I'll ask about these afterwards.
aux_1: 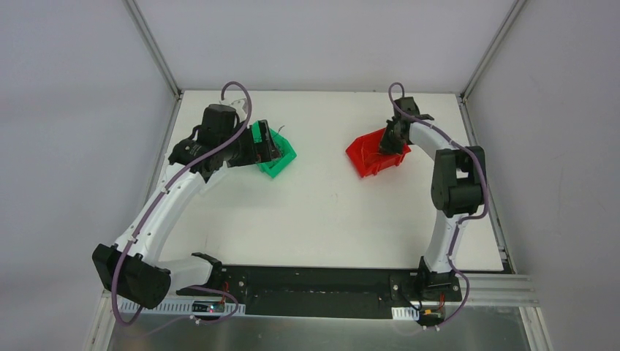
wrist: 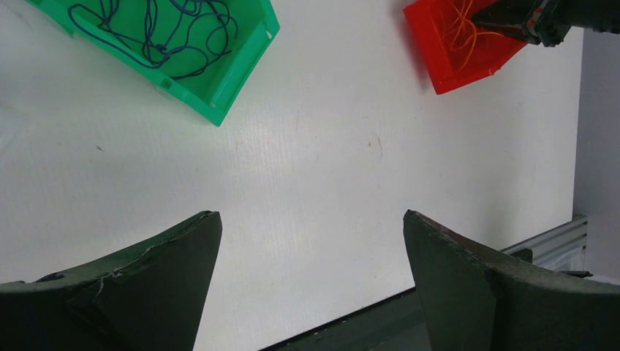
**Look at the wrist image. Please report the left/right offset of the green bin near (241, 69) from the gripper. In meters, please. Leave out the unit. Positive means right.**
-0.069

